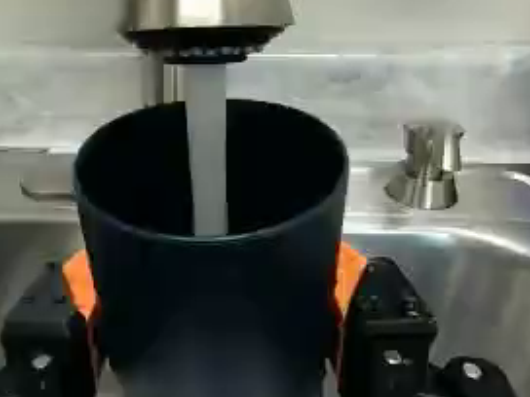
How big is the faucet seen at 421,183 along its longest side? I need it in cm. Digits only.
6
